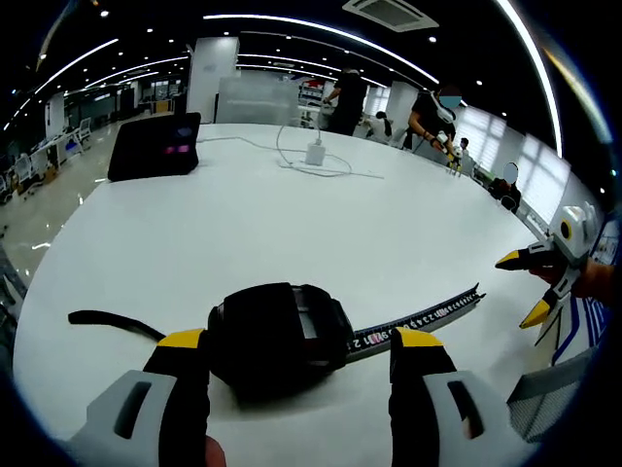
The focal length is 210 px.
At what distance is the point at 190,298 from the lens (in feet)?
0.554

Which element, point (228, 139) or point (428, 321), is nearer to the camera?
point (428, 321)

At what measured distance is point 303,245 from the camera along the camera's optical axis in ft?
0.851

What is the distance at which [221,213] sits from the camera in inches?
11.00

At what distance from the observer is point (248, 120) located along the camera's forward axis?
91.7 centimetres

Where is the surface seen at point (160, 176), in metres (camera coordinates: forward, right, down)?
(0.343, -0.304, -0.126)

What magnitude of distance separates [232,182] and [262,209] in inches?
4.32

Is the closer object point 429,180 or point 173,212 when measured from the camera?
point 173,212

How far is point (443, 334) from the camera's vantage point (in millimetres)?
179

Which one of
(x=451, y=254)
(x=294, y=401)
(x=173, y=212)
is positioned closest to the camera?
(x=294, y=401)

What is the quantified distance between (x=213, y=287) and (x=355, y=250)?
18.2 cm

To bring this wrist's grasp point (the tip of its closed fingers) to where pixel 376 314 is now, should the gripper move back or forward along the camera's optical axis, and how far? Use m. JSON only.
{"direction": "forward", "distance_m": 0.079}

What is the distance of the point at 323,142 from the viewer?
76.6 centimetres

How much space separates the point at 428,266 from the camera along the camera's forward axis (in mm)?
273

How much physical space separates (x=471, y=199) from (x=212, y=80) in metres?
4.697

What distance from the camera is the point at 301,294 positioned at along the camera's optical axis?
10.0cm

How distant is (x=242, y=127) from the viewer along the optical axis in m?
0.795

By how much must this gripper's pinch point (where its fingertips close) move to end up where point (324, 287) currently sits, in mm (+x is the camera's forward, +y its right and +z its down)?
(97, 17, -5)

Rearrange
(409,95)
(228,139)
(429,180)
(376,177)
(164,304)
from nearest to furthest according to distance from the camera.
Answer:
(164,304) → (376,177) → (228,139) → (429,180) → (409,95)

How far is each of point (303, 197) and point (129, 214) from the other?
11.92 inches

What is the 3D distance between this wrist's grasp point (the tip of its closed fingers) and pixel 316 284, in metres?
0.100

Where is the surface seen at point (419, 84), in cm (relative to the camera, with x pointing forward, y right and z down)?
(382.6, 313.6, -417.9)

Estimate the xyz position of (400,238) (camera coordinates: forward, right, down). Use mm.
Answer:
(317, 159, 4)

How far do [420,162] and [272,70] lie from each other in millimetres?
6112

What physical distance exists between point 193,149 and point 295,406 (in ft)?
1.507

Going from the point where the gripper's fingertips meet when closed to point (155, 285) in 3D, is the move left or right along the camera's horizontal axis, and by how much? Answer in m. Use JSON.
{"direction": "left", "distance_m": 0.157}

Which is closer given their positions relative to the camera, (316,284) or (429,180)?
(316,284)
